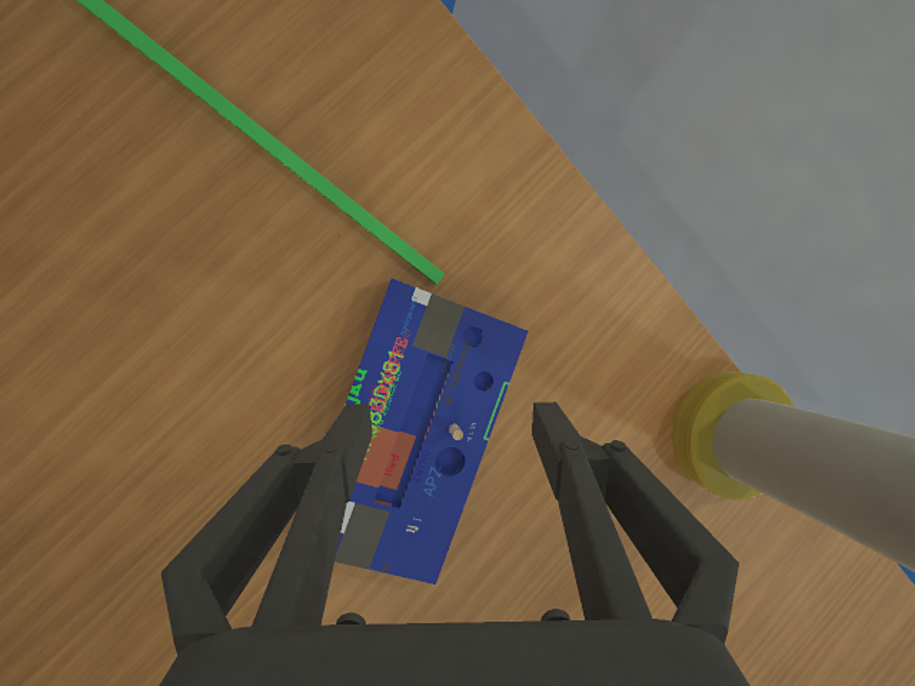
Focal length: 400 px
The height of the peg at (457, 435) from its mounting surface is 0.012 m.
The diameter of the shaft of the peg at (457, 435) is 0.006 m.
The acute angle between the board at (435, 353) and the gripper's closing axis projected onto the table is 69°.
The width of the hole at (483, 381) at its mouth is 0.012 m.
